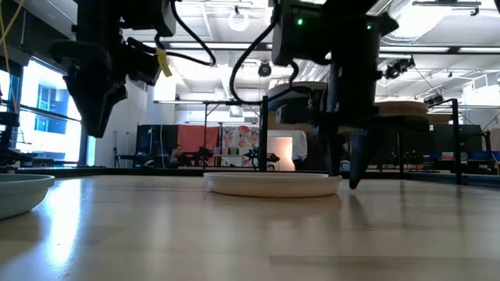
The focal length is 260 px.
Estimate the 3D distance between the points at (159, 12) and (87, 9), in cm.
9.6
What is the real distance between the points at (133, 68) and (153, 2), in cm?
9.1
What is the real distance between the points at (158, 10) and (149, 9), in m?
0.013
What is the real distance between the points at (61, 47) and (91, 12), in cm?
10.3
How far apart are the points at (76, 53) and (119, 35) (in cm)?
9.7
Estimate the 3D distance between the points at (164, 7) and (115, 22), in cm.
7.6
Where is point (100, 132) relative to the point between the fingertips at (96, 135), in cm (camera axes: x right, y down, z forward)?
-0.2, -0.5, 1.3
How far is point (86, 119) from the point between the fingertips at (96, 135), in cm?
3.1
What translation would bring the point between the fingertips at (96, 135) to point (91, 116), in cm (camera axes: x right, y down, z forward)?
0.5, -2.4, -2.1
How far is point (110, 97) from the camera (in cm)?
38.4
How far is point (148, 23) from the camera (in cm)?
35.8
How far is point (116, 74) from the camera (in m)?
0.382
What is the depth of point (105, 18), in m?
0.348
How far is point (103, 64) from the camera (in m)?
0.284
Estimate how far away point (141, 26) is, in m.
0.362
